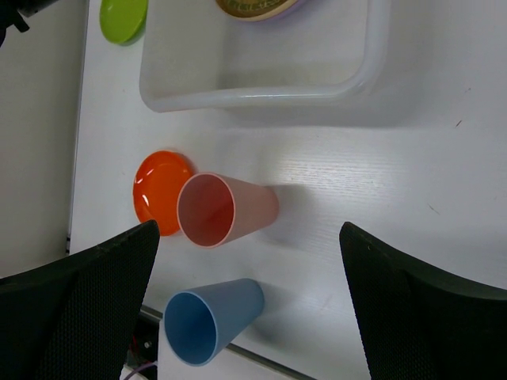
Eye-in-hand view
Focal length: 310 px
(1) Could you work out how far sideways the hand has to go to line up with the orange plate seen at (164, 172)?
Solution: 16.9 centimeters to the left.
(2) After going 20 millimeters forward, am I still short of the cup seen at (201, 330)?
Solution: Yes.
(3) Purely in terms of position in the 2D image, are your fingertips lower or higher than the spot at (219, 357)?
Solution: Higher.
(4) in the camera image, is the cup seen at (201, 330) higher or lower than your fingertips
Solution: Lower.
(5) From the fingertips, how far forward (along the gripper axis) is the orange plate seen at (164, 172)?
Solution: 29.9 centimeters.
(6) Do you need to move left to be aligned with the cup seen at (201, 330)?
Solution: Yes.
